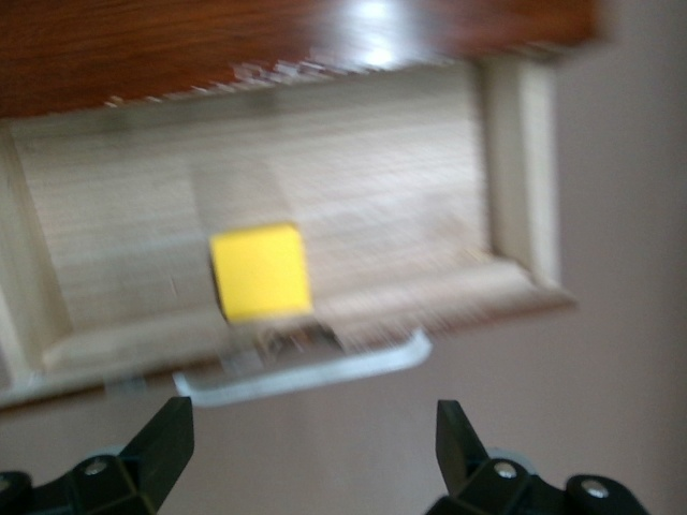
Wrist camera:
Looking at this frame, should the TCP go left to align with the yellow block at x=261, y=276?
Yes.
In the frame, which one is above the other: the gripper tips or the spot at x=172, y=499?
The gripper tips.
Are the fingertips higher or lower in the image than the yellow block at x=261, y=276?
Lower.
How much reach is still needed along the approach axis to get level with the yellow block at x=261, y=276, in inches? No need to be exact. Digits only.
4
